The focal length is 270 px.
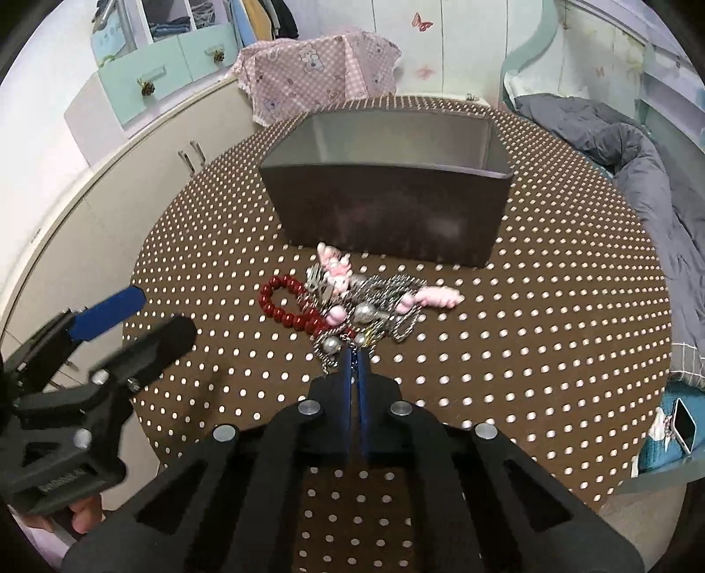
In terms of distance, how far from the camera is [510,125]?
0.28 m

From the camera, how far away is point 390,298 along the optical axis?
0.15 metres

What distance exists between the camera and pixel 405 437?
69 millimetres

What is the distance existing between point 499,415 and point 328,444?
91mm

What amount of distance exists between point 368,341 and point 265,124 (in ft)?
3.92

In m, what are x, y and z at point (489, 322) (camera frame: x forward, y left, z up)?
(0.138, -0.077, -0.020)

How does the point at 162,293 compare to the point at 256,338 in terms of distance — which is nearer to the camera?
the point at 256,338

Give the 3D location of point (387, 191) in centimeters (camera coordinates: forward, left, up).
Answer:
(13.4, -1.8, 4.9)

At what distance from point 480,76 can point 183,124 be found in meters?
1.61

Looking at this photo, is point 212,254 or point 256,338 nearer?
point 256,338

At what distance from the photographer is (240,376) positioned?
0.14m

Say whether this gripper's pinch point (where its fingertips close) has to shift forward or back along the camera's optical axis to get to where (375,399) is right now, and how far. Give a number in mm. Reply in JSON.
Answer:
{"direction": "back", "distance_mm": 43}

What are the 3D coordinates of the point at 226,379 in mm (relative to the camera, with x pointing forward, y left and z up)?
(139, 72, -53)

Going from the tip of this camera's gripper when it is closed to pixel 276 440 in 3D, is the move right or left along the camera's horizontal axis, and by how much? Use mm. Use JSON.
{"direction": "left", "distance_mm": 21}

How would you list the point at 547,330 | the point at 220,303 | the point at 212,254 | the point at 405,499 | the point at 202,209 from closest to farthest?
the point at 405,499 < the point at 547,330 < the point at 220,303 < the point at 212,254 < the point at 202,209

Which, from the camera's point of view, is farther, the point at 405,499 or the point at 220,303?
the point at 220,303

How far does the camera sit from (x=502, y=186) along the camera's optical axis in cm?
10.9

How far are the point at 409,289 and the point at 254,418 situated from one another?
0.361ft

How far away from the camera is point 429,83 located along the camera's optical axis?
1281mm

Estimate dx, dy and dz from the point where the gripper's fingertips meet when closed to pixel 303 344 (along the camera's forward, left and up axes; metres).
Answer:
(0.018, 0.028, 0.005)

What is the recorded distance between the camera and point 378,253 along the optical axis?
0.17 m

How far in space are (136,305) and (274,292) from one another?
9.6cm

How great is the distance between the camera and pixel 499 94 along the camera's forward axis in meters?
1.19

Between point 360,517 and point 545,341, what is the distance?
13.3cm

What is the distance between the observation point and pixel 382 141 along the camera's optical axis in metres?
0.20

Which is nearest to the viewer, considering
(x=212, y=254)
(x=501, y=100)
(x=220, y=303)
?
(x=220, y=303)

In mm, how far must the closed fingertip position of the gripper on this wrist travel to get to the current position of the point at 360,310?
29
